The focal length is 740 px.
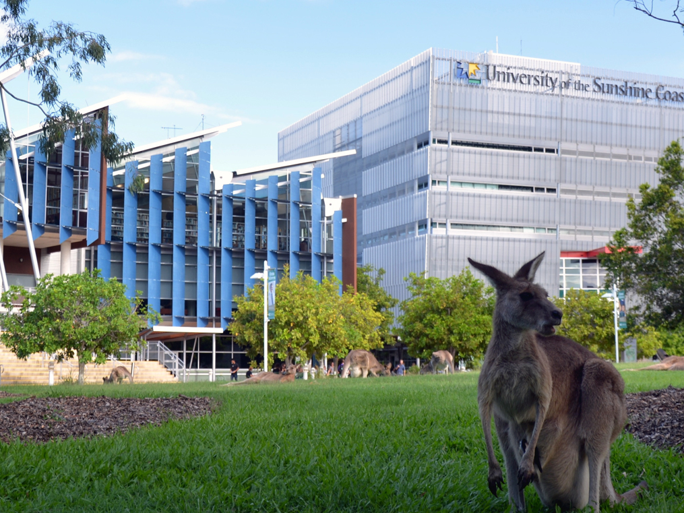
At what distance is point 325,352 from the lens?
4029cm

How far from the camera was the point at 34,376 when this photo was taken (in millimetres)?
36472

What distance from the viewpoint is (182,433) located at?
29.6 ft

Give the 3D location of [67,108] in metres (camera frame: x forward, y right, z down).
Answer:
(16.91, -6.23, -3.36)

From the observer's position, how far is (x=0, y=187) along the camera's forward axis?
4582 centimetres

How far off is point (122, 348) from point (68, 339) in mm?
3580

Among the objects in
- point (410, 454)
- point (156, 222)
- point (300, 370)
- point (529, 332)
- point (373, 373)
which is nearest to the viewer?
point (529, 332)

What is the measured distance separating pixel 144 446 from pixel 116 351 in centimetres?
2584

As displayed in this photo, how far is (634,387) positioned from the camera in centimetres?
1587

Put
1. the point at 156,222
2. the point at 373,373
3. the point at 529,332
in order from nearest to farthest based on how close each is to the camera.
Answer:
the point at 529,332
the point at 373,373
the point at 156,222

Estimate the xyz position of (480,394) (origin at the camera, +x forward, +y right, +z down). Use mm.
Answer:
(4367, 817, 809)

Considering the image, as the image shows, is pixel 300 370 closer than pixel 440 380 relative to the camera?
No

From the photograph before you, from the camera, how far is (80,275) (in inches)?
1268

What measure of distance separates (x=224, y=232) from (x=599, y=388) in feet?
178

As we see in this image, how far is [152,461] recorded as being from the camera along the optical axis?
7160mm

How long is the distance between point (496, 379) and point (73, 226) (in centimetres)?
4619

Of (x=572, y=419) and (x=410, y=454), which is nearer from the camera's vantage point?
(x=572, y=419)

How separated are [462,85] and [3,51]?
67418 mm

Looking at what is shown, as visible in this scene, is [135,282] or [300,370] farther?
[135,282]

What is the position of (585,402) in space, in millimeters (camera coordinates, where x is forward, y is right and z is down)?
(4349, 1431, 854)

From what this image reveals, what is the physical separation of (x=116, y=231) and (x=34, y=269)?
1484 centimetres

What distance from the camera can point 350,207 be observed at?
65.3 m

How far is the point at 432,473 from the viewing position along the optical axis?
6609mm
